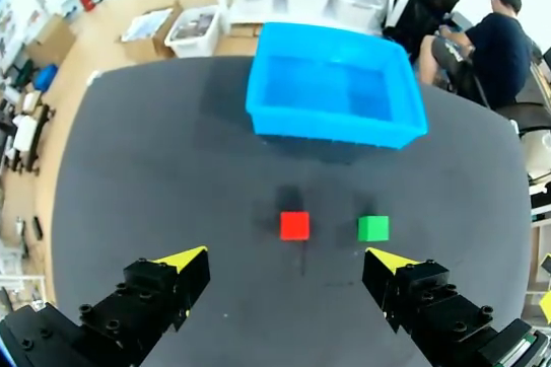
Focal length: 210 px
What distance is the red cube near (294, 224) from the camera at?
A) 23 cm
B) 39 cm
A)
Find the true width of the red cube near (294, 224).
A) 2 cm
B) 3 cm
B)
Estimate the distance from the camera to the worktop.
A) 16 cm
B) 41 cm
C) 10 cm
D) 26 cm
D)
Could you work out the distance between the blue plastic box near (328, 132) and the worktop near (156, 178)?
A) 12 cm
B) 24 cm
B)
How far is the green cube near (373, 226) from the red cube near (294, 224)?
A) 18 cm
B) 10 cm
B)
